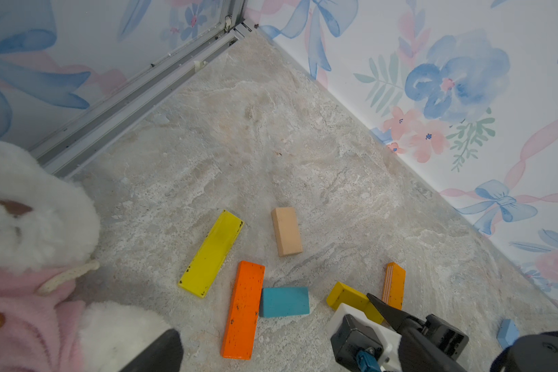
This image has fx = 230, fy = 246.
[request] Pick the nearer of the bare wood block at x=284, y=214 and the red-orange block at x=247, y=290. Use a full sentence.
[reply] Between the bare wood block at x=284, y=214 and the red-orange block at x=247, y=290, the one closer to the camera is the red-orange block.
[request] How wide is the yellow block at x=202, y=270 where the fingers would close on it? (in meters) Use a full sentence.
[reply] The real-world width of the yellow block at x=202, y=270 is close to 0.028 m.
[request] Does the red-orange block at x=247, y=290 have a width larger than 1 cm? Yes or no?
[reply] Yes.
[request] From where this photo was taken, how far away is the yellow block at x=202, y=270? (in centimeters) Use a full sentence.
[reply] In this image, the depth of the yellow block at x=202, y=270 is roughly 23.5 cm.
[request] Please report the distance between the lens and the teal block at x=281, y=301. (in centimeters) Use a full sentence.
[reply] Along the camera's viewing axis, the teal block at x=281, y=301 is 26.3 cm out.
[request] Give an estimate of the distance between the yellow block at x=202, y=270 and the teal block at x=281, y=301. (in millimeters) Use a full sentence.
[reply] The estimated distance from the teal block at x=281, y=301 to the yellow block at x=202, y=270 is 94 mm.
